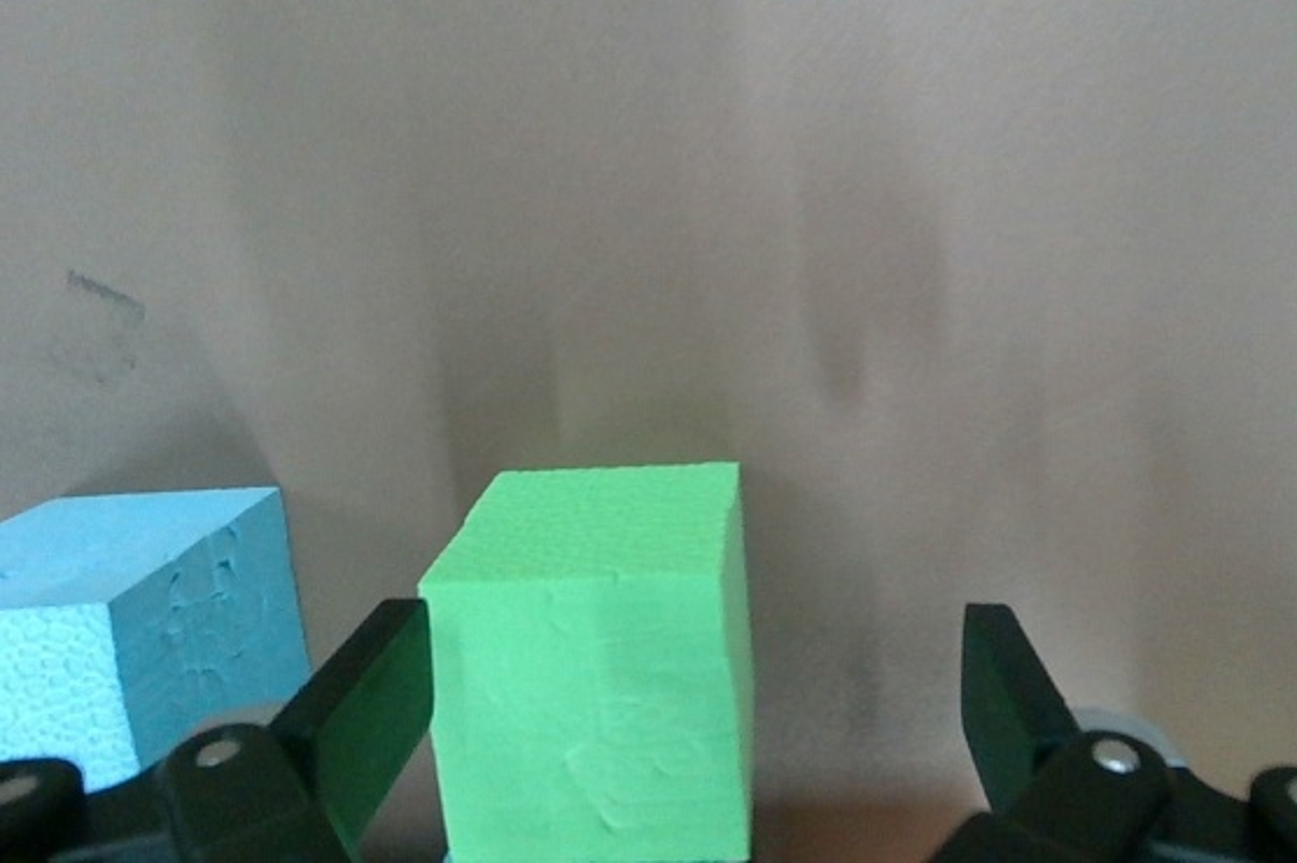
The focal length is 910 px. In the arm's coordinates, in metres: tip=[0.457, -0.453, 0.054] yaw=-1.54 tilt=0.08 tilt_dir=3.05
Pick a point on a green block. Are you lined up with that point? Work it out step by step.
Green block: pixel (593, 665)
Going straight down, the gripper lands at: (698, 647)
Gap right in the image: about -0.019 m
Gap up in the image: about -0.002 m
Image right, in the arm's axes = (cos(yaw), sin(yaw)) = (cos(-1.54), sin(-1.54)) = (0.031, -1.000)
Image up, in the arm's axes = (-sin(yaw), cos(yaw)) = (1.000, 0.031)
Move = gap right * image right + gap up * image up = -0.019 * (0.031, -1.000) + (-0.002) * (1.000, 0.031) = (-0.003, 0.019) m
Target = tip + move = (0.457, -0.453) + (-0.003, 0.019) = (0.454, -0.434) m
Length of the move = sqrt((-0.003)^2 + 0.019^2) = 0.019 m
Lined up (within 0.02 m)? 0.019 < 0.02, so yes
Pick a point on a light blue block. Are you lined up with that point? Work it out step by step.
Light blue block: pixel (138, 619)
Going straight down, the gripper lands at: (698, 647)
Gap right in the image: about -0.111 m
Gap up in the image: about 0.001 m
Image right, in the arm's axes = (cos(yaw), sin(yaw)) = (cos(-1.54), sin(-1.54)) = (0.031, -1.000)
Image up, in the arm's axes = (-sin(yaw), cos(yaw)) = (1.000, 0.031)
Move = gap right * image right + gap up * image up = -0.111 * (0.031, -1.000) + 0.001 * (1.000, 0.031) = (-0.002, 0.111) m
Target = tip + move = (0.457, -0.453) + (-0.002, 0.111) = (0.455, -0.342) m
Length of the move = sqrt((-0.002)^2 + 0.111^2) = 0.111 m
Lined up (within 0.02 m)? 0.111 >= 0.02, so no
